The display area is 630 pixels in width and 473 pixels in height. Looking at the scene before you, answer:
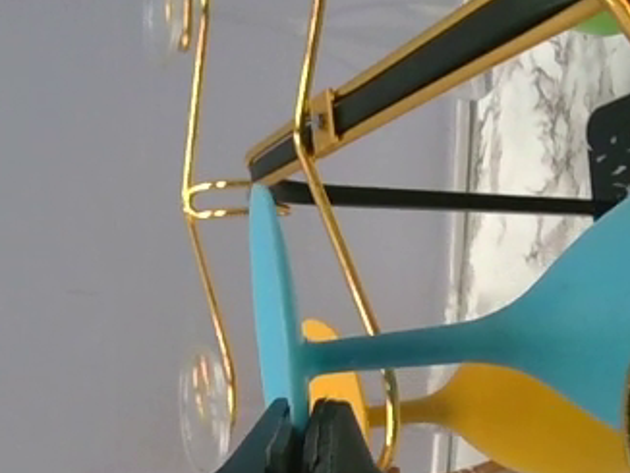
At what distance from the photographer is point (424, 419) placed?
284 millimetres

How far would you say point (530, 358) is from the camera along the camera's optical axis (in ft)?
0.519

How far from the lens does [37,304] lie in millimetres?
575

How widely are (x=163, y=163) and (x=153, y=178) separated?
14mm

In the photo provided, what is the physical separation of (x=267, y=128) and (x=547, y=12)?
469 millimetres

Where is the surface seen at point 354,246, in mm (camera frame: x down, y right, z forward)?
(9, 35, 674)

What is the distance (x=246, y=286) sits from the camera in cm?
63.8

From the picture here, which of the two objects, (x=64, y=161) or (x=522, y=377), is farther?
(x=64, y=161)

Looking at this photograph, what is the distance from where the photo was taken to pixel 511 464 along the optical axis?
30.0 centimetres

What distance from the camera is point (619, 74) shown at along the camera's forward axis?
1.700 ft

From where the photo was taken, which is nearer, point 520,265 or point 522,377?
point 522,377

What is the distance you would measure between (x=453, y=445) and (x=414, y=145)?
0.280 m

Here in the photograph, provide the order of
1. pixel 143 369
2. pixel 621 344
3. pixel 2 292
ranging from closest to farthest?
pixel 621 344 < pixel 2 292 < pixel 143 369

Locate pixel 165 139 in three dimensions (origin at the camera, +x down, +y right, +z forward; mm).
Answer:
(-74, -116, 606)

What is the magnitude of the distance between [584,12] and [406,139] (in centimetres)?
52.1

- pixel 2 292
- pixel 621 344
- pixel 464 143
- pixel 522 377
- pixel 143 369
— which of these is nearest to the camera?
pixel 621 344

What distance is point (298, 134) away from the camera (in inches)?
11.57

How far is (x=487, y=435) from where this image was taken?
290 mm

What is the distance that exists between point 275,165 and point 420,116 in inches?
15.54

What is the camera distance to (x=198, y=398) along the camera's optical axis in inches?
14.83

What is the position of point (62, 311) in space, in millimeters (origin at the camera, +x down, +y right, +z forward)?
(58, -192, 582)

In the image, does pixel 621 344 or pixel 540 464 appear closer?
pixel 621 344

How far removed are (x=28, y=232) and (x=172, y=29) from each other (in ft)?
0.784
